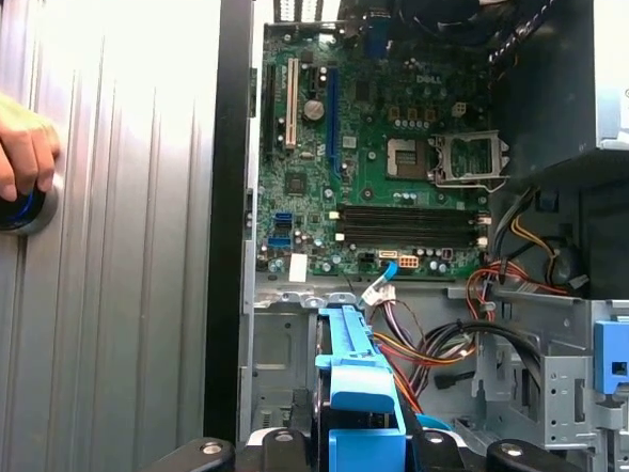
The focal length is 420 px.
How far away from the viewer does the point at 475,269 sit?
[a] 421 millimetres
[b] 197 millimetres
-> a
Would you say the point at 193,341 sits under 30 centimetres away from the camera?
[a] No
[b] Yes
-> a
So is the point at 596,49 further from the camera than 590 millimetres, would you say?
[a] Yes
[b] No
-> b
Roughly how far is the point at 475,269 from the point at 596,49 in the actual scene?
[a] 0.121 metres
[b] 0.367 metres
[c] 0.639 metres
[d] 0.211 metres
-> d
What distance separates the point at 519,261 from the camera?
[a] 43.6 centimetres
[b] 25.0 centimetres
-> a
